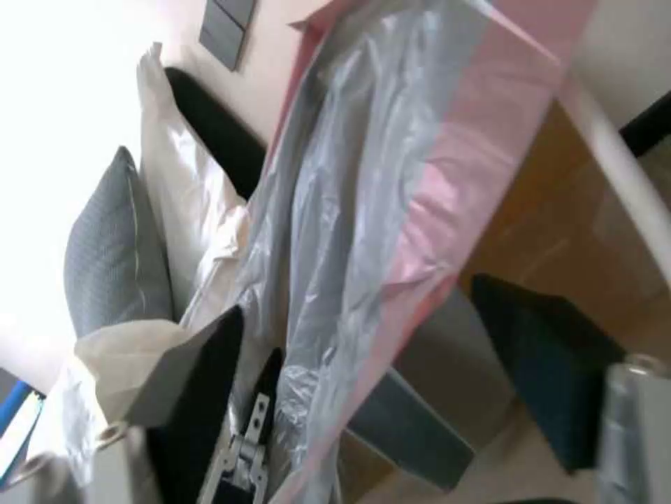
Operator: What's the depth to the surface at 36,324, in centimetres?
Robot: About 141.4 cm from the camera.
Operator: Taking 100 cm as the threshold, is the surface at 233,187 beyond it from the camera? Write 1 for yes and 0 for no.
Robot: 0
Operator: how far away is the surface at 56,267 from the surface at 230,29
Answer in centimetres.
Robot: The distance is about 120.8 cm.
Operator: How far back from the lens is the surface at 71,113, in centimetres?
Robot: Close to 97.3 cm.
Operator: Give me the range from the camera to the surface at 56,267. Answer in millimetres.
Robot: Maybe 1372 mm.
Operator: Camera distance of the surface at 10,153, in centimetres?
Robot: Looks like 119.1 cm.
